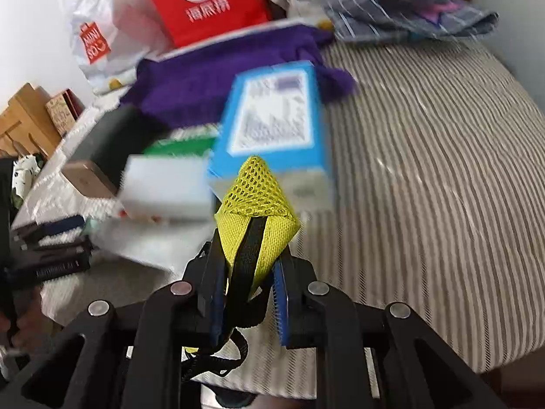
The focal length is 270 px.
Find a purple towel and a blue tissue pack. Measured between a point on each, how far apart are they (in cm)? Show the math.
Purple towel: at (184, 91), depth ≈ 44.1 cm
Blue tissue pack: at (271, 118), depth ≈ 21.8 cm
Gap in the image plane ≈ 16.0 cm
Depth gap = 44.1 - 21.8 = 22.3 cm
Distance = √(gap in the image plane² + depth gap²) = √(16.0² + 22.3²) = 27.4 cm
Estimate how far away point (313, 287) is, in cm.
7.9
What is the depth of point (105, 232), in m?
0.216
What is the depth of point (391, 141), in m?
0.240
